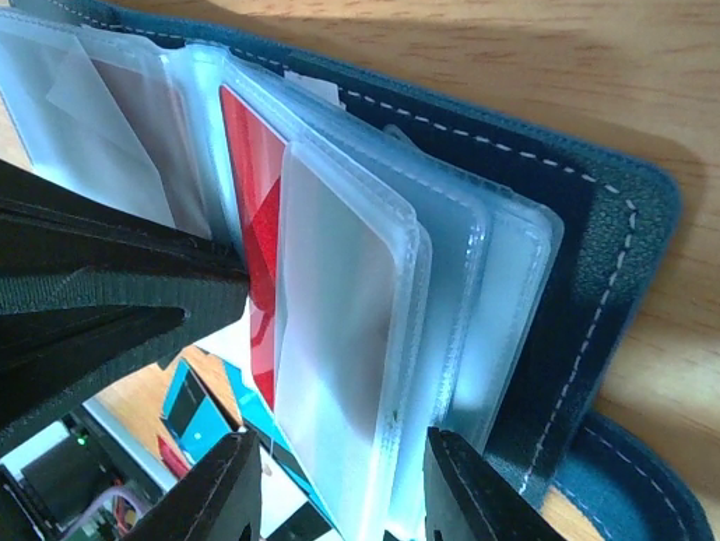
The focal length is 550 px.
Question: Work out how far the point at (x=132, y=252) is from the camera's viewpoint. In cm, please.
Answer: Around 11 centimetres

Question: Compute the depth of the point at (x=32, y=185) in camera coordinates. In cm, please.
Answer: Around 10 centimetres

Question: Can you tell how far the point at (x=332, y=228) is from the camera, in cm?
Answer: Around 8 centimetres

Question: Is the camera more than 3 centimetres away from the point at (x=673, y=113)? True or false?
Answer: True

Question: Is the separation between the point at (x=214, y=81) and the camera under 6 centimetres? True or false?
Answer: False

